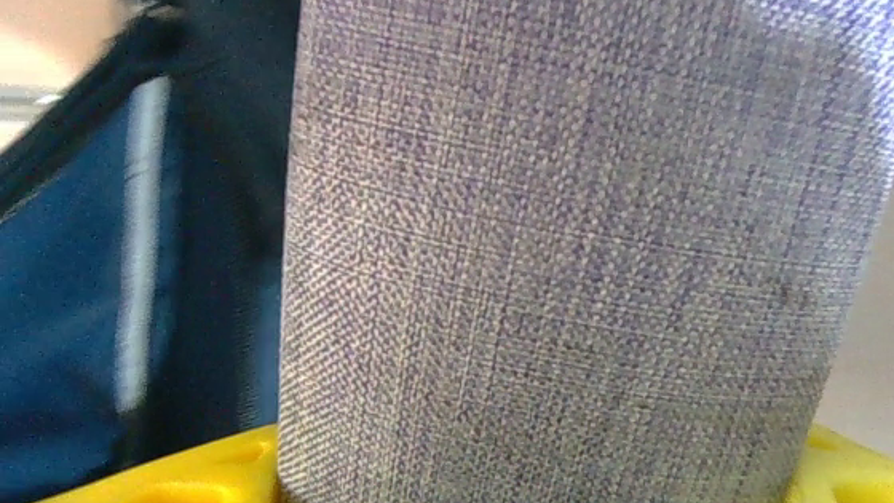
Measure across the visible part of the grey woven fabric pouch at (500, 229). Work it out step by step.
Real size: about 5.8 cm
Edge pixels: (286, 229), (872, 229)
Size in the image = 872 - 286 = 586 px
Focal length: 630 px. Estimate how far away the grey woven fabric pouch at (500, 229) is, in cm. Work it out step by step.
Depth = focal length * real size / size in the image = 630 * 5.8 / 586 = 6.2 cm
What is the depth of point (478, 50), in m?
0.057
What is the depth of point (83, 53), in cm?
68.7
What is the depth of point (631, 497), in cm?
6.4
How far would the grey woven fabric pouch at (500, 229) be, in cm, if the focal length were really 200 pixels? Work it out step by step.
Depth = focal length * real size / size in the image = 200 * 5.8 / 586 = 2.0 cm
